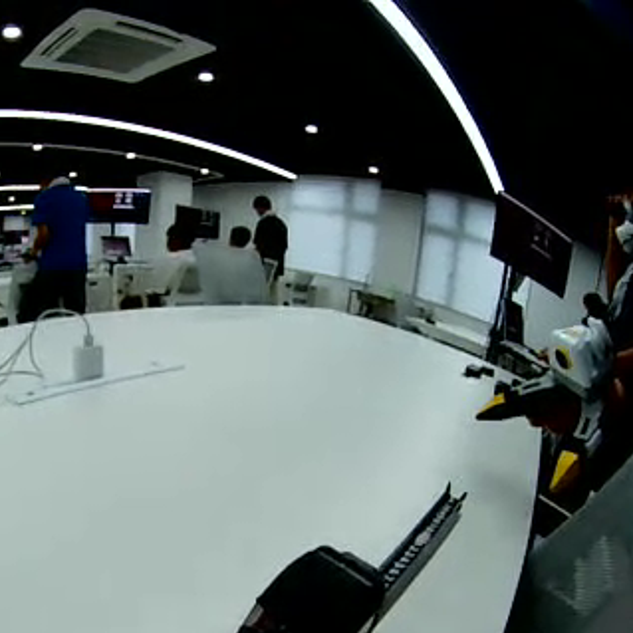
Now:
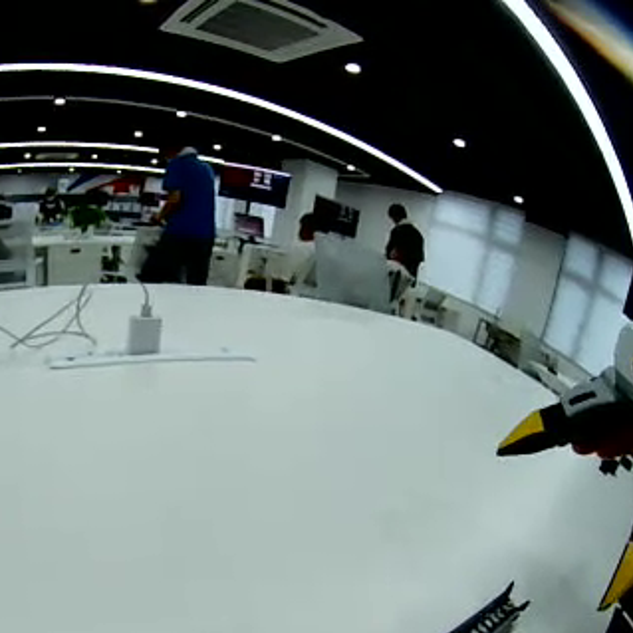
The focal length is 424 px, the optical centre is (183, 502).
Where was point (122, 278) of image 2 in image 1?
[3, 321]
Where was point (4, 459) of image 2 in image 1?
[25, 482]
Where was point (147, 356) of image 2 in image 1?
[96, 380]
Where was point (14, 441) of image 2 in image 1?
[23, 467]
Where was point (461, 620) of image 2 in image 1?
[422, 516]
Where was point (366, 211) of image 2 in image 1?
[225, 211]
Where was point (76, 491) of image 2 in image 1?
[104, 492]
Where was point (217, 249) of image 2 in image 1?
[90, 275]
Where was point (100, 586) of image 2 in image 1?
[167, 551]
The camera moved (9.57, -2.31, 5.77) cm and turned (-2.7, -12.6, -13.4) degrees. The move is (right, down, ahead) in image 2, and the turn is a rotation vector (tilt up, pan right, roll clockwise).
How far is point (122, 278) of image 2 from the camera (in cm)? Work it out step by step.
Match in image 1: (3, 321)
Lens distortion: too large to triangulate
Depth ≈ 311.5 cm
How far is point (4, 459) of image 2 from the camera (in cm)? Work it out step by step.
Match in image 1: (25, 482)
Lens distortion: too large to triangulate
Depth ≈ 32.6 cm
